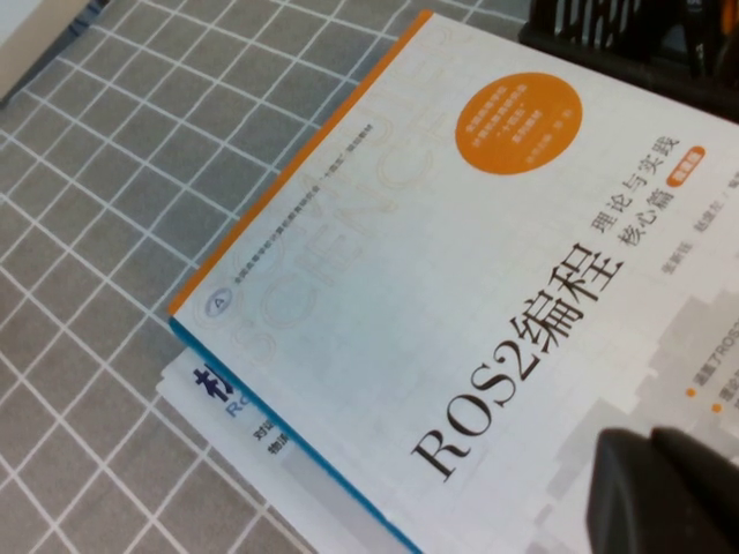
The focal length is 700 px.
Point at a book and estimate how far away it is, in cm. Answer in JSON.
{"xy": [486, 276], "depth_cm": 26.5}
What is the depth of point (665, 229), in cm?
24.9
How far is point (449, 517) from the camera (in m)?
0.230
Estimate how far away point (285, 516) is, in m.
0.286
